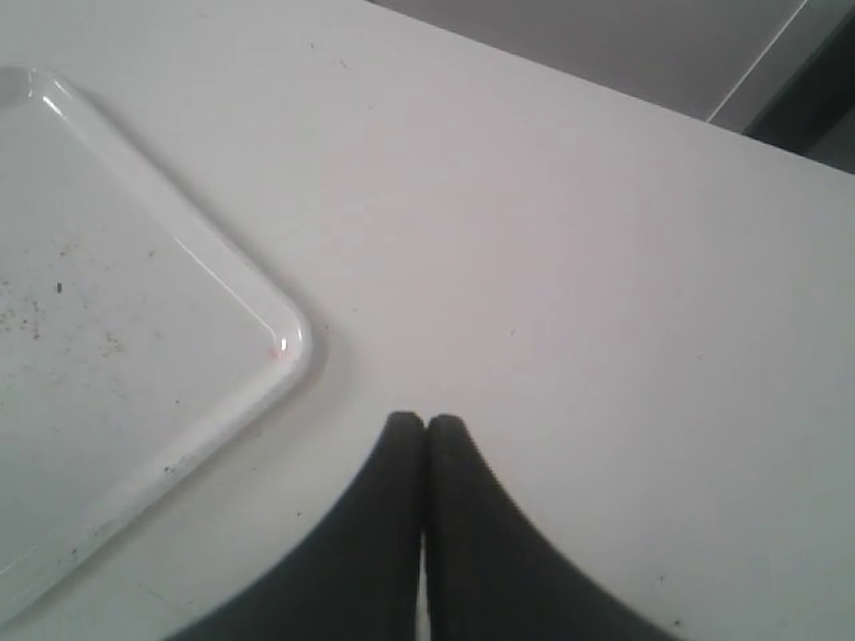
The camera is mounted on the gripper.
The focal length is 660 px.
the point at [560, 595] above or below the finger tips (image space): below
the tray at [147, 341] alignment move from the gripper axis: left: 13.3 cm / down: 6.4 cm
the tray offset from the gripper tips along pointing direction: 19.6 cm
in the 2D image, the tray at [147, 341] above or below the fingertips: above
